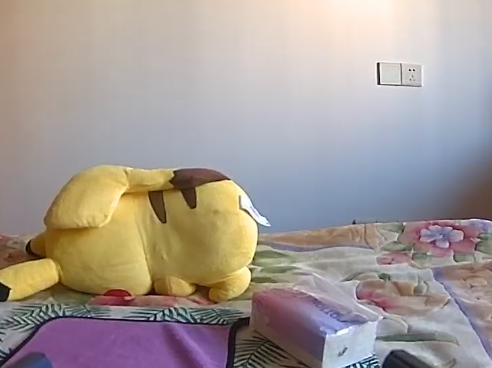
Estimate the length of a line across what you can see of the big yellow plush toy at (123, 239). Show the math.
Real size ≈ 21.2 cm
Edge pixels: (123, 167), (123, 289)
Apparent size = 289 − 167 = 122 px
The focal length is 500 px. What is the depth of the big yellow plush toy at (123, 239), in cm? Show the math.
Depth = focal length × real size / apparent size = 500 × 21.2 / 122 = 86.9 cm
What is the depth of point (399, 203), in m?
1.766
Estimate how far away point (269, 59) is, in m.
1.687
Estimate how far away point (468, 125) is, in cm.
165.5
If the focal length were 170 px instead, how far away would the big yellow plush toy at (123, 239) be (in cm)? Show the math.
Depth = focal length × real size / apparent size = 170 × 21.2 / 122 = 29.5 cm
